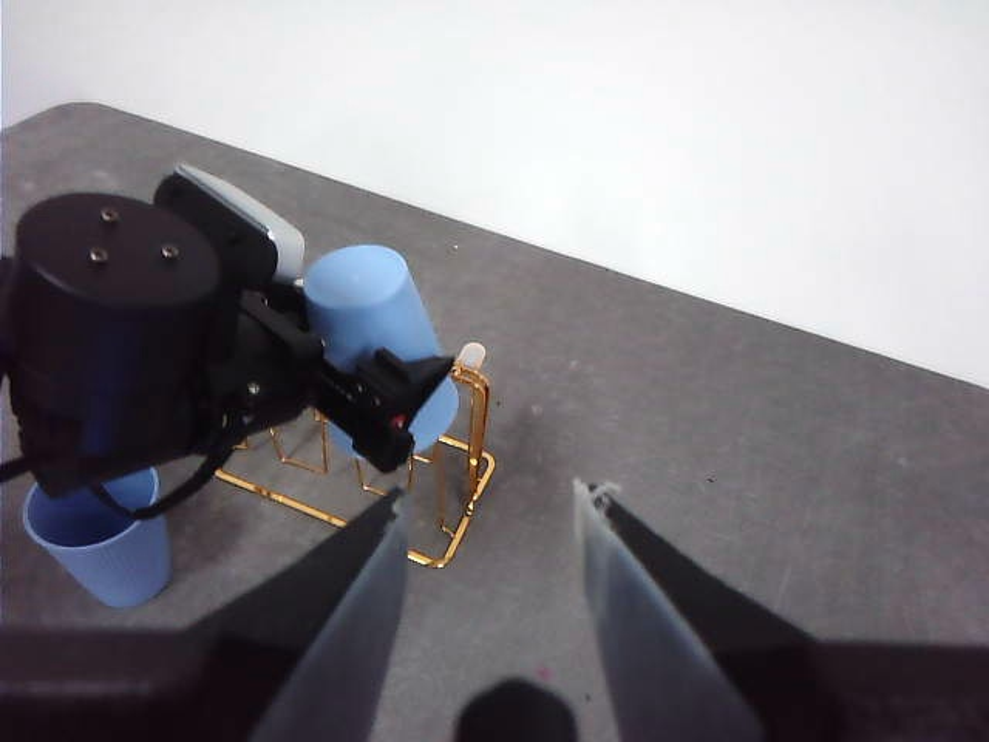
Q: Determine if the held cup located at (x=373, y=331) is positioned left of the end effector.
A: yes
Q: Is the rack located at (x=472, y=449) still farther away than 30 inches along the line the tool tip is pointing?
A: no
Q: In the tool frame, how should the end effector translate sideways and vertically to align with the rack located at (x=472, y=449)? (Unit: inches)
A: 1.0 inches left, 7.3 inches down
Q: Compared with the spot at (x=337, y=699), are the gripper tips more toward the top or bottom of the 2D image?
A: top
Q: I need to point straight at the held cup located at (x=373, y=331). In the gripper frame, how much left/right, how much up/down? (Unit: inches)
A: 2.5 inches left, 1.2 inches down
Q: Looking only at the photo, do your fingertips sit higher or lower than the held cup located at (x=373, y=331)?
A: lower
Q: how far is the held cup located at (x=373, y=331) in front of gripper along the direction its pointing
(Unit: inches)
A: 7.7 inches
